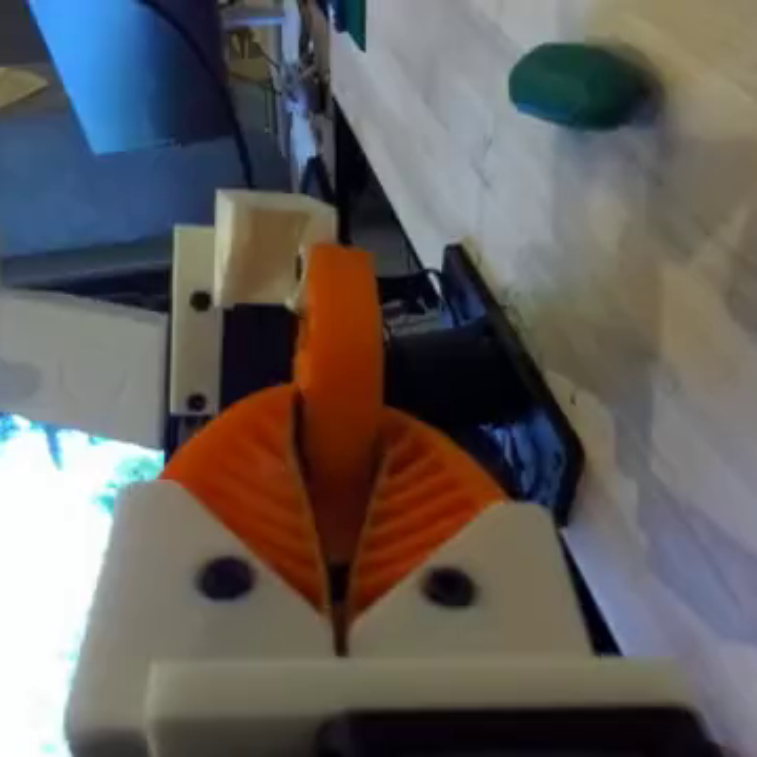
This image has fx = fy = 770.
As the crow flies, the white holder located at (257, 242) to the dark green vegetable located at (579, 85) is 0.139 m.
